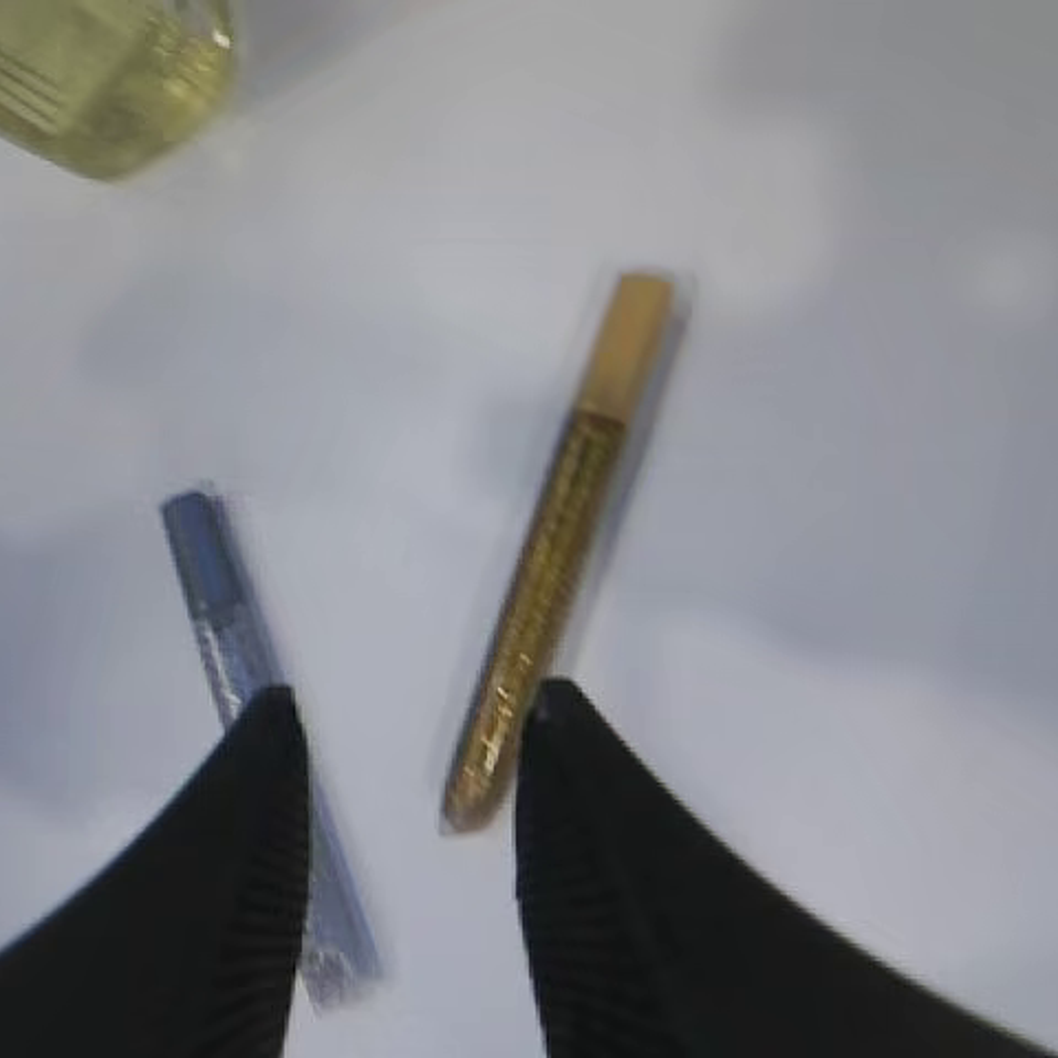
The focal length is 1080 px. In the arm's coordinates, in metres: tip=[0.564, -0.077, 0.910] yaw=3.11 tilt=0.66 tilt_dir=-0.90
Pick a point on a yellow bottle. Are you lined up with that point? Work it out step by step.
Yellow bottle: pixel (98, 82)
Going straight down, the gripper lands at: (653, 638)
Error right in the image ≈ -0.132 m
Error up in the image ≈ 0.138 m
Image right, in the arm's axes = (cos(yaw), sin(yaw)) = (cos(3.11), sin(3.11)) = (-1.000, 0.032)
Image up, in the arm's axes = (-sin(yaw), cos(yaw)) = (-0.032, -1.000)
Move = error right × image right + error up × image up = -0.132 × (-1.000, 0.032) + 0.138 × (-0.032, -1.000) = (0.128, -0.142) m
Target = tip + move = (0.564, -0.077) + (0.128, -0.142) = (0.692, -0.219) m
Length of the move = √(0.128² + (-0.142)²) = 0.191 m
Lined up (within 0.02 m)? 0.191 ≥ 0.02, so no
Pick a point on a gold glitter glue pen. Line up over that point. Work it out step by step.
Gold glitter glue pen: pixel (627, 358)
Going straight down, the gripper lands at: (653, 638)
Error right in the image ≈ -0.004 m
Error up in the image ≈ 0.060 m
Image right, in the arm's axes = (cos(yaw), sin(yaw)) = (cos(3.11), sin(3.11)) = (-1.000, 0.032)
Image up, in the arm's axes = (-sin(yaw), cos(yaw)) = (-0.032, -1.000)
Move = error right × image right + error up × image up = -0.004 × (-1.000, 0.032) + 0.060 × (-0.032, -1.000) = (0.002, -0.060) m
Target = tip + move = (0.564, -0.077) + (0.002, -0.060) = (0.566, -0.137) m
Length of the move = √(0.002² + (-0.060)²) = 0.060 m
Lined up already (within 0.02 m)? 0.060 ≥ 0.02, so no
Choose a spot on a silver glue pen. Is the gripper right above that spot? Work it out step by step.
Silver glue pen: pixel (338, 964)
Going straight down, the gripper lands at: (653, 638)
Error right in the image ≈ -0.071 m
Error up in the image ≈ -0.074 m
Image right, in the arm's axes = (cos(yaw), sin(yaw)) = (cos(3.11), sin(3.11)) = (-1.000, 0.032)
Image up, in the arm's axes = (-sin(yaw), cos(yaw)) = (-0.032, -1.000)
Move = error right × image right + error up × image up = -0.071 × (-1.000, 0.032) + (-0.074) × (-0.032, -1.000) = (0.073, 0.072) m
Target = tip + move = (0.564, -0.077) + (0.073, 0.072) = (0.637, -0.005) m
Length of the move = √(0.073² + 0.072²) = 0.103 m
Lined up (within 0.02 m)? 0.103 ≥ 0.02, so no
